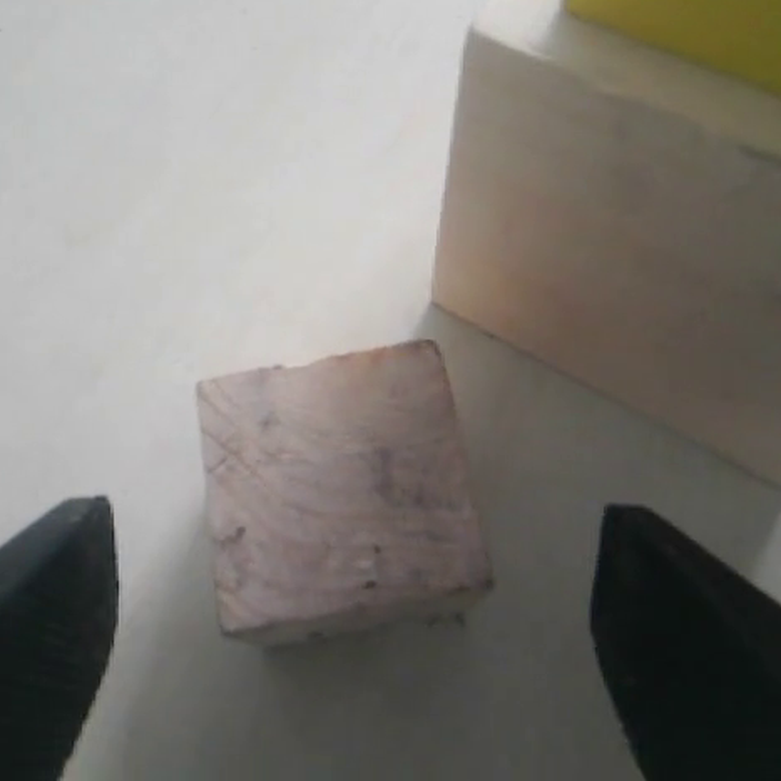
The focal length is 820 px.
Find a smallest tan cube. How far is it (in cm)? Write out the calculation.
Position in the image: (343, 517)
Edge pixels: (210, 518), (465, 471)
Size in the image = sqrt((465 - 210)**2 + (518 - 471)**2) = 259 px
Physical size ~ 3.7 cm
Depth = focal length * physical size / size in the image = 820 * 3.7 / 259 = 11.7 cm
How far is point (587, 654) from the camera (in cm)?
14.8
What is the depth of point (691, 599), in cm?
9.1
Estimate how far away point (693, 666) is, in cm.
9.1
